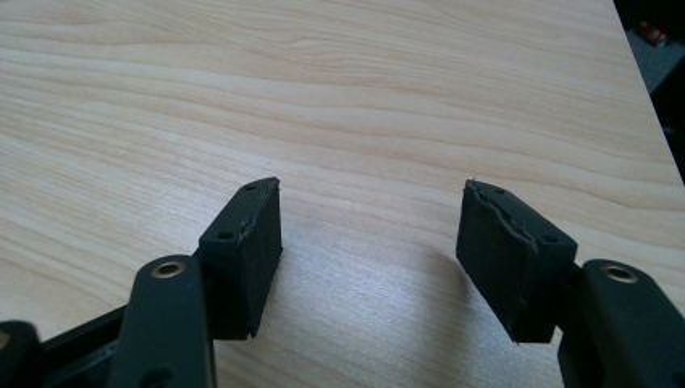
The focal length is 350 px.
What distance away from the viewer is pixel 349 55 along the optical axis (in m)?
0.18

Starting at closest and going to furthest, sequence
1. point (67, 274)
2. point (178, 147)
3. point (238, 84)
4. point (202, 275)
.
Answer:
point (202, 275) < point (67, 274) < point (178, 147) < point (238, 84)

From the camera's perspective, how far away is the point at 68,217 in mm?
109

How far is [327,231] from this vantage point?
113mm

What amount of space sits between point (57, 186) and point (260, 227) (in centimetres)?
8.6

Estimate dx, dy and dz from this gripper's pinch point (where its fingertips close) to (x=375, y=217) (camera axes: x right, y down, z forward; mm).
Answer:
(2, 1, 6)

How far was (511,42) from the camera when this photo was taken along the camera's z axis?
0.20 metres

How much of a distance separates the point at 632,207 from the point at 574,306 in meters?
0.09

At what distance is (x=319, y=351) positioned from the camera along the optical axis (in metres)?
0.09

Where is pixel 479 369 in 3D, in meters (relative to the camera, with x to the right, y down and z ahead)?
(0.036, 0.046, 0.092)

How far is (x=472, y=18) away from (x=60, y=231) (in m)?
0.23

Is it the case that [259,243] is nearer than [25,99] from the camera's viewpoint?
Yes

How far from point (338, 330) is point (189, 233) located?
0.05 m

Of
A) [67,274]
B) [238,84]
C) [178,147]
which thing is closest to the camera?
[67,274]

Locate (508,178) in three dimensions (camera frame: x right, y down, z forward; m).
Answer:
(0.063, -0.006, 0.134)

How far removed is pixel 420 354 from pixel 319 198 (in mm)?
58

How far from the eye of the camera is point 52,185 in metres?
0.12

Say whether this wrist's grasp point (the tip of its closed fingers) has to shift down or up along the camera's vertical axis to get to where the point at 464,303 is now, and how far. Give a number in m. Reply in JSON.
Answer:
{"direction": "down", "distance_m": 0.025}

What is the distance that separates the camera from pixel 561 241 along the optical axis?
6.5 centimetres

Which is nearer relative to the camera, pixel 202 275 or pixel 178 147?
pixel 202 275

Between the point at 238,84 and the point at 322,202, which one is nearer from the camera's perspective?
the point at 322,202

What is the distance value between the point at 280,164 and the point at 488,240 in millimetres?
77

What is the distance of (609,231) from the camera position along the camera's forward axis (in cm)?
12.2

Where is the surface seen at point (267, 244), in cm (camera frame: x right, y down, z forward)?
(-1.7, 1.2, 8.2)

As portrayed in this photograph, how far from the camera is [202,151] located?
130 mm

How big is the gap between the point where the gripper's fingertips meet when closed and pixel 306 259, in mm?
24

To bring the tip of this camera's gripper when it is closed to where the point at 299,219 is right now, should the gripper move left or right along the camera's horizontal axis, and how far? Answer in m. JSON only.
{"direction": "left", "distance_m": 0.023}
